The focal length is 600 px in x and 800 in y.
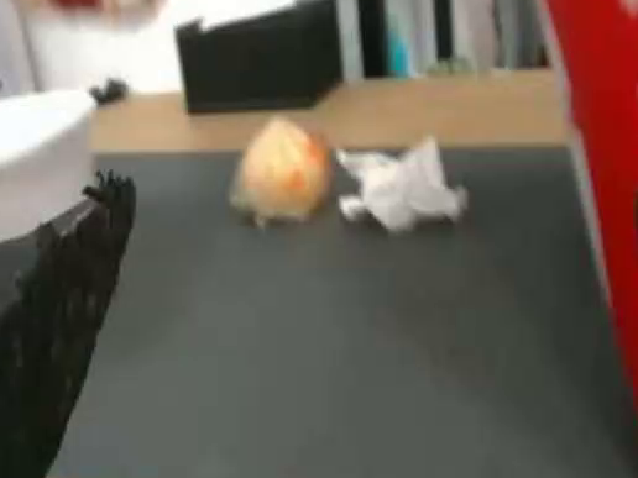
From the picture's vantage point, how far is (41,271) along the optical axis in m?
0.093

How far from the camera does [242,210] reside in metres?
0.506

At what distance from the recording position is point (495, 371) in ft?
1.030

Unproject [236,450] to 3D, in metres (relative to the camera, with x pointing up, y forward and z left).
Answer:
(-0.078, 0.304, 0.040)

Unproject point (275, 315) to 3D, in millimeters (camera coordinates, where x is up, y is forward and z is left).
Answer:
(-37, 394, 28)

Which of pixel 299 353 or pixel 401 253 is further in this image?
pixel 401 253

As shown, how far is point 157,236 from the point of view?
529 mm

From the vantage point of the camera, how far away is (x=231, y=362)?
1.193 feet

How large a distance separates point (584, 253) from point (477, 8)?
0.595 feet

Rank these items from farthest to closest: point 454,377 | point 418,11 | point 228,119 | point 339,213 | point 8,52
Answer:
point 418,11, point 8,52, point 228,119, point 339,213, point 454,377

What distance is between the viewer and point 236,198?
504mm

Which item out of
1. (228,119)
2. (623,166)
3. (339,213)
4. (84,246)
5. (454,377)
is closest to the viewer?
(84,246)

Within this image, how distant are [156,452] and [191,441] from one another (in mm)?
18

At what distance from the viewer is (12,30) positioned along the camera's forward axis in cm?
116.2

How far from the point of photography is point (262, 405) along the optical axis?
0.327 meters

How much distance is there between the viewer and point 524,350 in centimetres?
32.2

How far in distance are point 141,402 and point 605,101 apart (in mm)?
267

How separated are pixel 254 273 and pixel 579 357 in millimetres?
228

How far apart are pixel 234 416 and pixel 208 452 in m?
0.022

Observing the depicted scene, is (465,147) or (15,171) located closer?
(15,171)

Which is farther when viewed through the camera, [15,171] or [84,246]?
[15,171]

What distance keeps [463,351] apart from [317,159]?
22.1 centimetres

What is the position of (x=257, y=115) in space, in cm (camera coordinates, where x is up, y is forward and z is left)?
(12.7, 82.2, 8.3)
